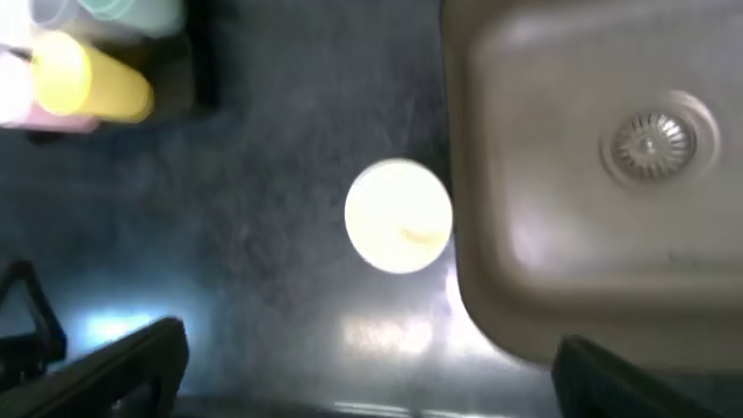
**Question:** Is the fingertip distance to the yellow cup seen at column 86, row 85 shorter than 20 cm?
**Answer:** no

